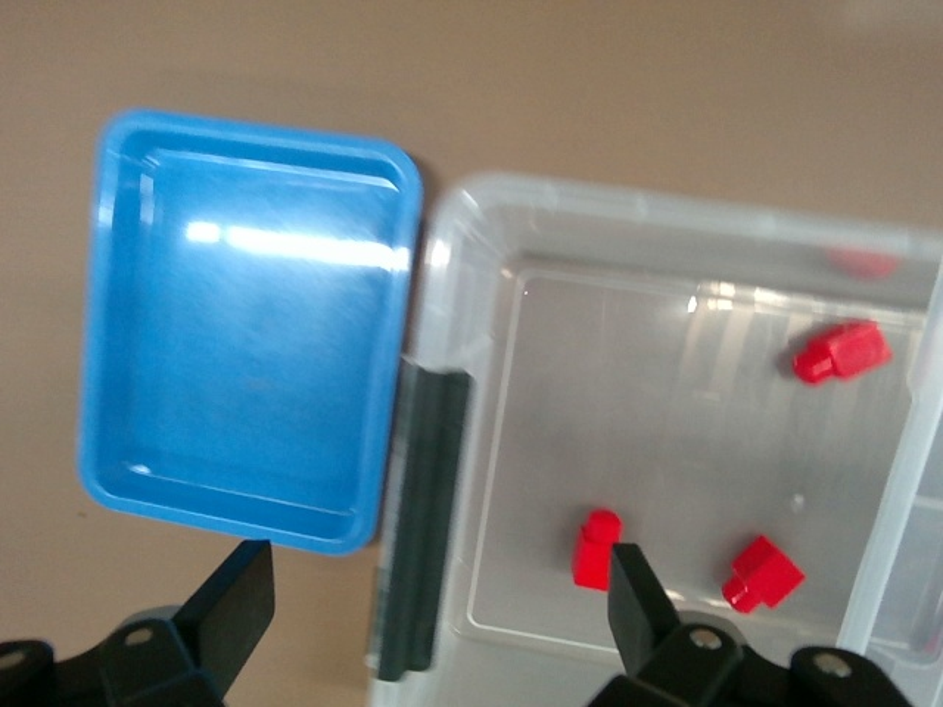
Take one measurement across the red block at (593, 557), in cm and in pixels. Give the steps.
True size ≈ 6.3 cm
Edges: (586, 589), (605, 508)
Size in pixels = √((605 - 586)² + (589 - 508)²) = 83 px
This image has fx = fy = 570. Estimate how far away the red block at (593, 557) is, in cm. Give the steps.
Depth = focal length · true size / size in pixels = 570 · 6.3 / 83 = 43.3 cm
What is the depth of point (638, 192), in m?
0.44
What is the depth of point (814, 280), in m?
0.41
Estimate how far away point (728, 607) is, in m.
0.47
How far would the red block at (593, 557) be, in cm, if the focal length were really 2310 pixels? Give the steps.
Depth = focal length · true size / size in pixels = 2310 · 6.3 / 83 = 175.3 cm
